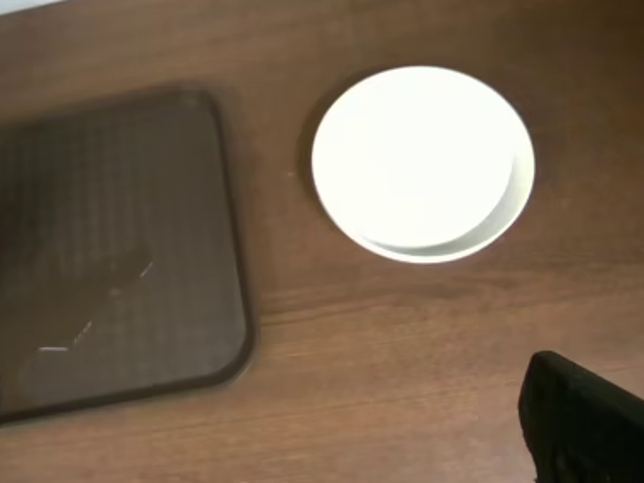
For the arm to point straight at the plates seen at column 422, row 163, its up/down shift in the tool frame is 128 mm down.
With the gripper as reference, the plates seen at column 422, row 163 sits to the right.
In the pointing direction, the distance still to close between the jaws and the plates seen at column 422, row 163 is 393 mm.
